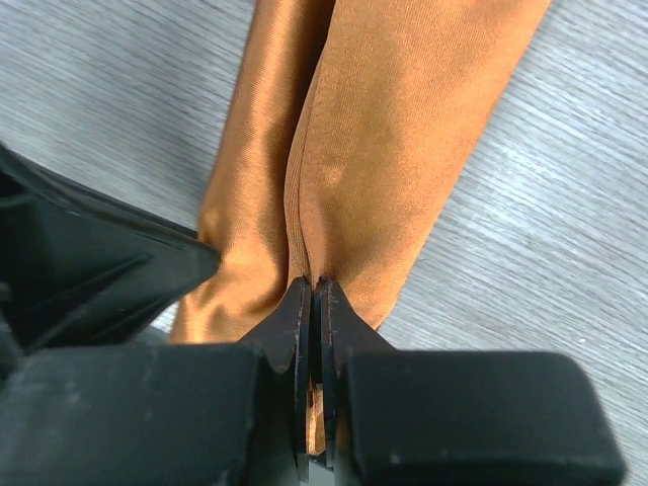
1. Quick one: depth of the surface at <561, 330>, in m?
0.177 meters
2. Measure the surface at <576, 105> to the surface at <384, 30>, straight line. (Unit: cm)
7.8 centimeters
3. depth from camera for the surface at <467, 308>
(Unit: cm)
17.9 centimeters
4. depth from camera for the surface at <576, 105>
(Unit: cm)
14.0 centimeters
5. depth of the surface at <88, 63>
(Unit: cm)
16.1 centimeters
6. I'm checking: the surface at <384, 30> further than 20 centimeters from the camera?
No
